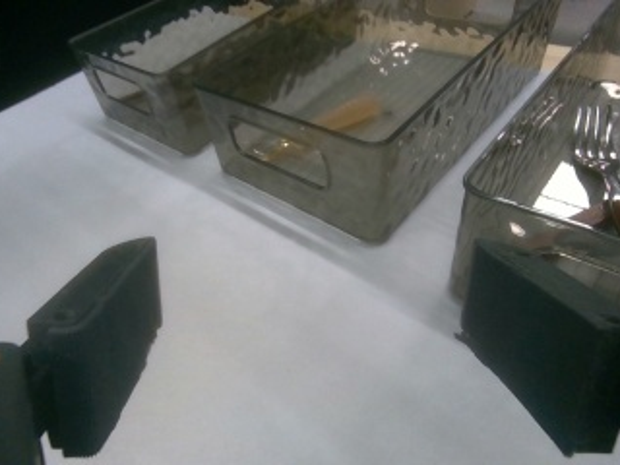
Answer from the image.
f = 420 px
Input: Is the fork near 591,136 further away from the camera than the surface at 386,433? True or false?
Output: True
Input: Is the surface at 93,341 further away from the camera than the surface at 210,274? True or false?
Output: False
Input: Is the surface at 175,144 further away from the camera than the surface at 163,340? True or false?
Output: True
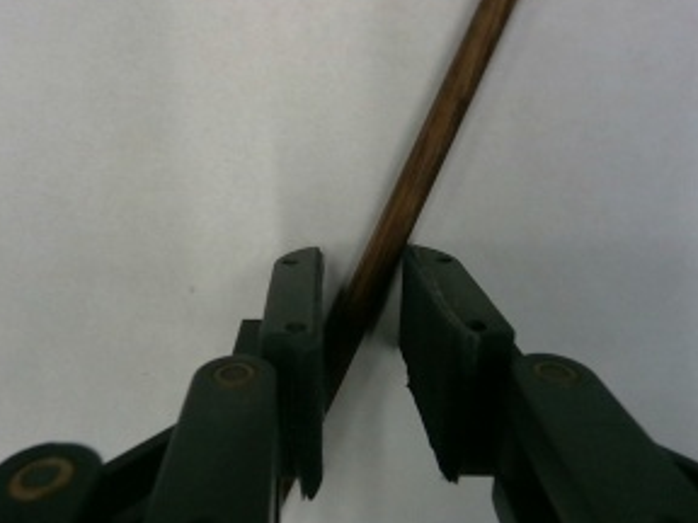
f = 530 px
Input: Is the brown chopstick near 437,134 further away from the camera than the surface at 519,410? True or false?
Output: True
Input: Is the surface at 546,112 further away from the camera than the surface at 151,458? True or false?
Output: True
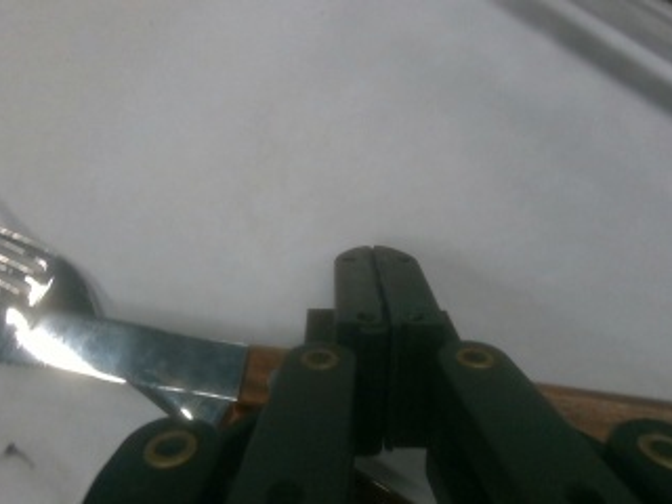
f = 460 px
Input: Is the surface at 374,290 further away from the camera than the knife near 85,349? True or false?
Output: False
Input: Is the surface at 24,108 further away from the camera than the surface at 565,370? True or false?
Output: True
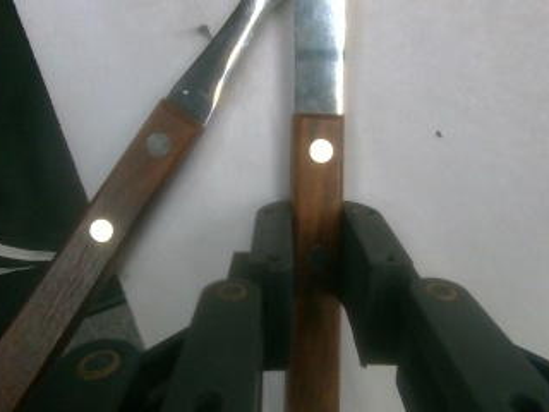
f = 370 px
Input: Is the surface at 148,157 further away from the camera than the surface at 64,215? True or false?
Output: False
